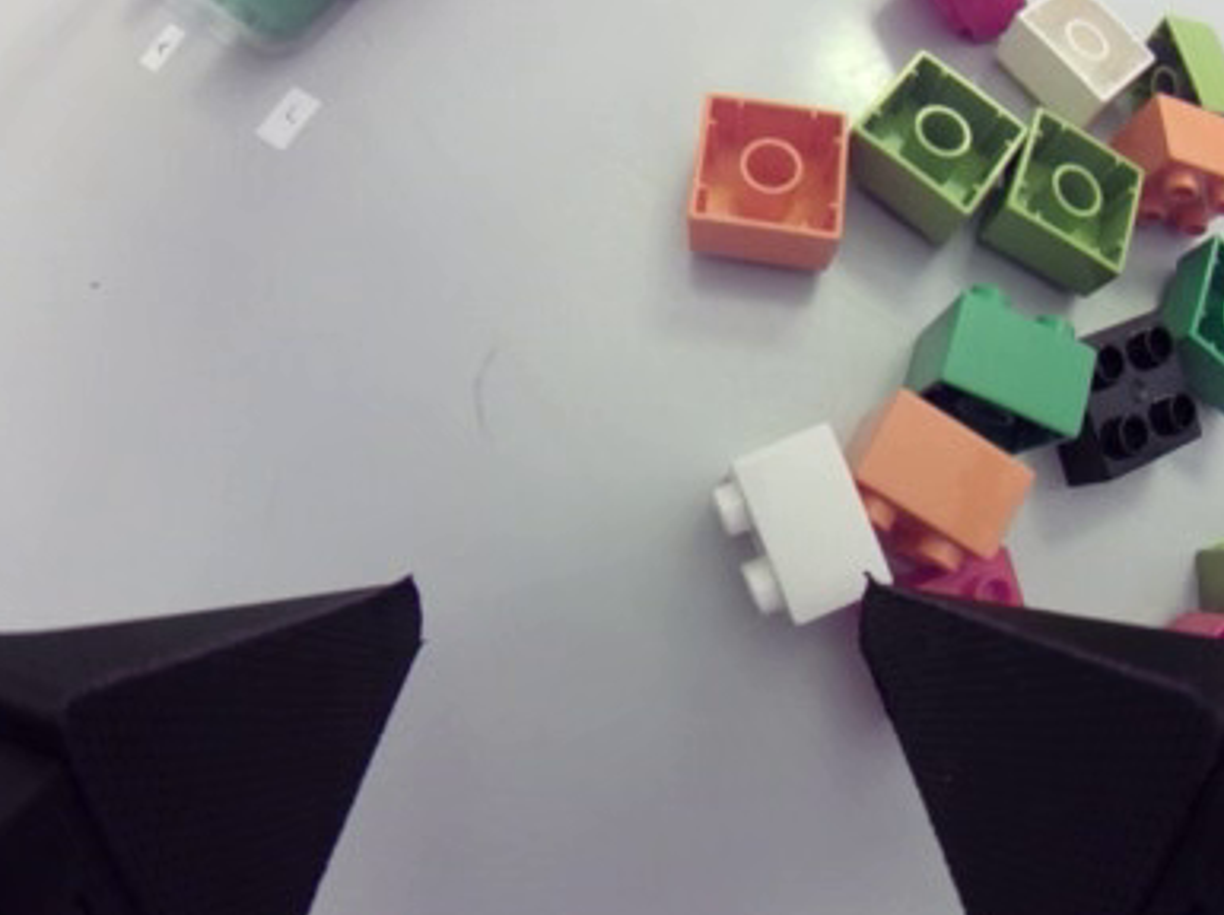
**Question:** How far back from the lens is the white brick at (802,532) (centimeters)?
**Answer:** 12.2

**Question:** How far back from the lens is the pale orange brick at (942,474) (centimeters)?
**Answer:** 12.1

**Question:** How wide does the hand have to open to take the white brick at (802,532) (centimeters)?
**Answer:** 2.0

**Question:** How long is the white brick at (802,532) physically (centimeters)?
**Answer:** 3.2

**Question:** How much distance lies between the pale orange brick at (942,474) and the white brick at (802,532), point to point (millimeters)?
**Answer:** 28

